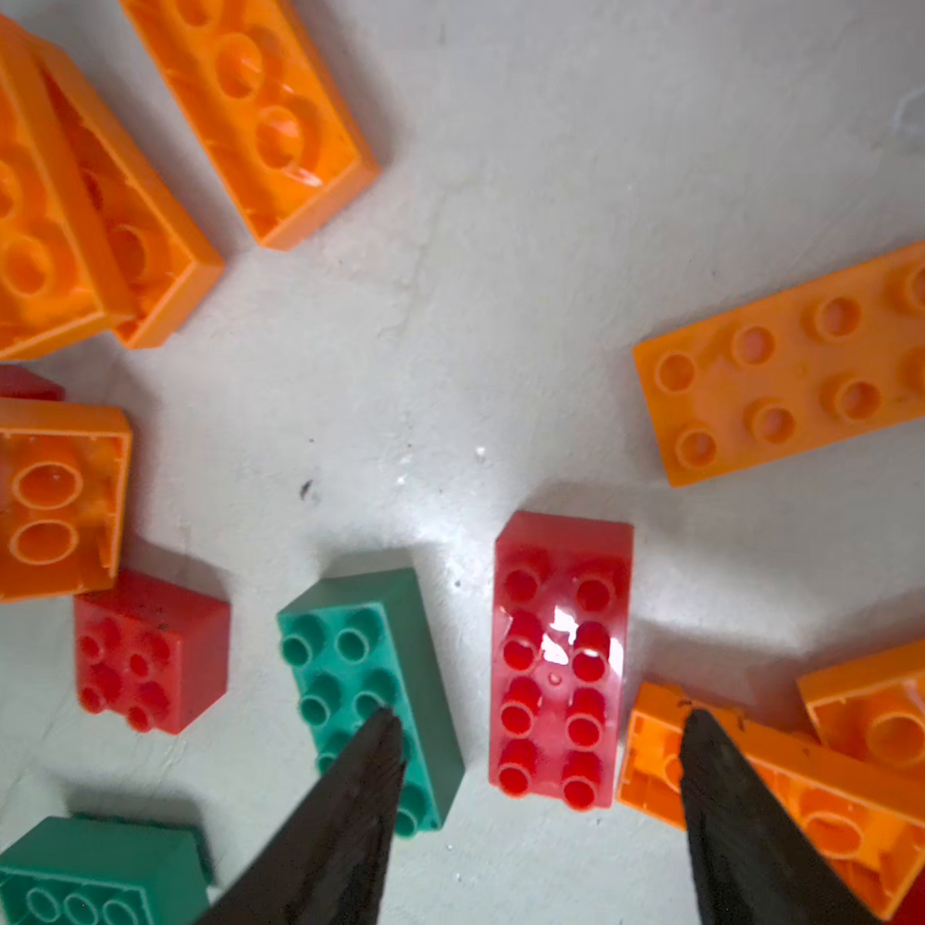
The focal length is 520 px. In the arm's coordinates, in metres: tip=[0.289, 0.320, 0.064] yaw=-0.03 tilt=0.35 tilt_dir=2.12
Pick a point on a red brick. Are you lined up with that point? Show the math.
Red brick: pixel (558, 656)
Where the gripper would land: (561, 659)
Error right in the picture ≈ -0.001 m
Error up in the picture ≈ 0.001 m
Picture right, in the arm's axes = (cos(yaw), sin(yaw)) = (cos(-0.03), sin(-0.03)) = (1.000, -0.030)
Picture up, in the arm's axes = (-sin(yaw), cos(yaw)) = (0.030, 1.000)
Move = error right * picture right + error up * picture up = -0.001 * (1.000, -0.030) + 0.001 * (0.030, 1.000) = (-0.001, 0.001) m
New position = tip + move = (0.289, 0.320) + (-0.001, 0.001) = (0.288, 0.321) m
Distance to move = sqrt((-0.001)^2 + 0.001^2) = 0.001 m
Lined up (within 0.02 m)? 0.001 < 0.02, so yes
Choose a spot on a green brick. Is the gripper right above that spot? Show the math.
Green brick: pixel (361, 665)
Where the gripper would land: (561, 659)
Error right in the picture ≈ -0.052 m
Error up in the picture ≈ -0.007 m
Picture right, in the arm's axes = (cos(yaw), sin(yaw)) = (cos(-0.03), sin(-0.03)) = (1.000, -0.030)
Picture up, in the arm's axes = (-sin(yaw), cos(yaw)) = (0.030, 1.000)
Move = error right * picture right + error up * picture up = -0.052 * (1.000, -0.030) + (-0.007) * (0.030, 1.000) = (-0.052, -0.005) m
New position = tip + move = (0.289, 0.320) + (-0.052, -0.005) = (0.237, 0.315) m
Distance to move = sqrt((-0.052)^2 + (-0.005)^2) = 0.052 m
Lined up (within 0.02 m)? 0.052 >= 0.02, so no
